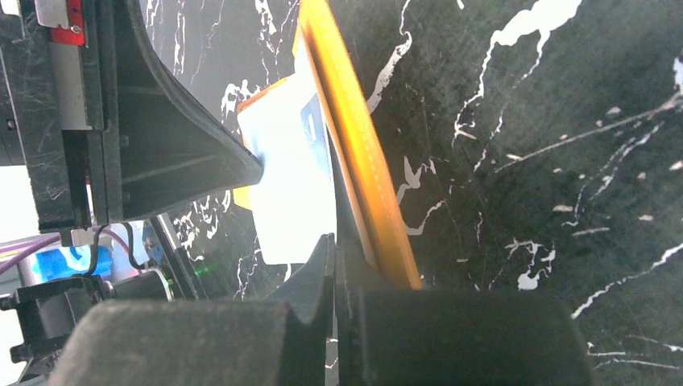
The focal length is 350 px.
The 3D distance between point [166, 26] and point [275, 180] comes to 19.3 centimeters.
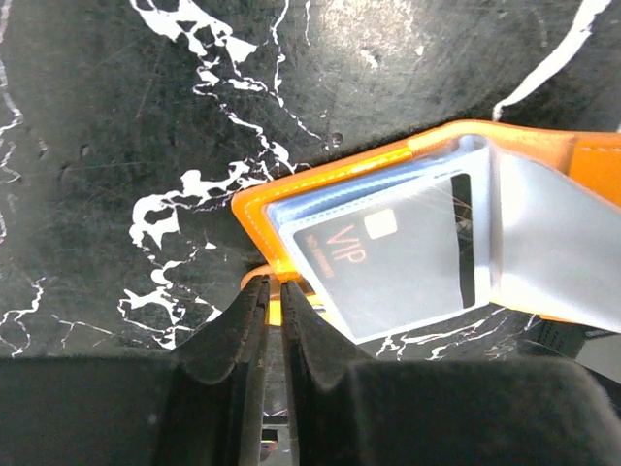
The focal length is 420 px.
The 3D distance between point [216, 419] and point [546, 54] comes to 11.5 centimeters.
